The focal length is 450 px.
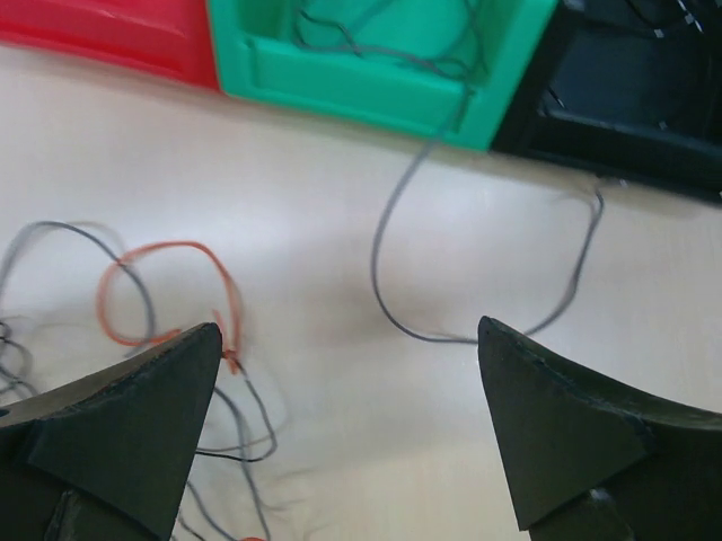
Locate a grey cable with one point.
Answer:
(376, 272)

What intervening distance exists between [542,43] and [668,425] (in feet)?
0.468

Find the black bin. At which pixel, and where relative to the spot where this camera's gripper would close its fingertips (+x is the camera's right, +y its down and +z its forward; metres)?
(632,102), offset (0.139, -0.105, 0.070)

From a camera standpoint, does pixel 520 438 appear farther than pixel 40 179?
No

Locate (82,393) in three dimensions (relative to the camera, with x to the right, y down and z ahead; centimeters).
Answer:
(-5.5, 2.4, 8.7)

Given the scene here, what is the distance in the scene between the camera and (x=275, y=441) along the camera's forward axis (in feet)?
0.784

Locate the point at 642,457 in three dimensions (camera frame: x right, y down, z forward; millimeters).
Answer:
(39, 26, 61)

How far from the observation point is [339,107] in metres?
0.193

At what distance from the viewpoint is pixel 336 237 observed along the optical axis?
23.0 centimetres

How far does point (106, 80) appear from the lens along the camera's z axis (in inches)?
8.85

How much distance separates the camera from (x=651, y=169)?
19.9cm

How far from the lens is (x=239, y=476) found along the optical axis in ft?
0.790

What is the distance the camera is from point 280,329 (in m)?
0.234

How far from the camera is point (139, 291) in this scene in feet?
0.766

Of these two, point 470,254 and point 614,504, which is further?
point 470,254

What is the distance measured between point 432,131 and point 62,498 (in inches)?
6.95

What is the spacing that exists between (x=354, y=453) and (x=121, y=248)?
0.540 ft

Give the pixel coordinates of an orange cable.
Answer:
[187,245]

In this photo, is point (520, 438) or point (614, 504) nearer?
point (614, 504)

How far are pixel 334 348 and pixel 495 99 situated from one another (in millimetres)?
141
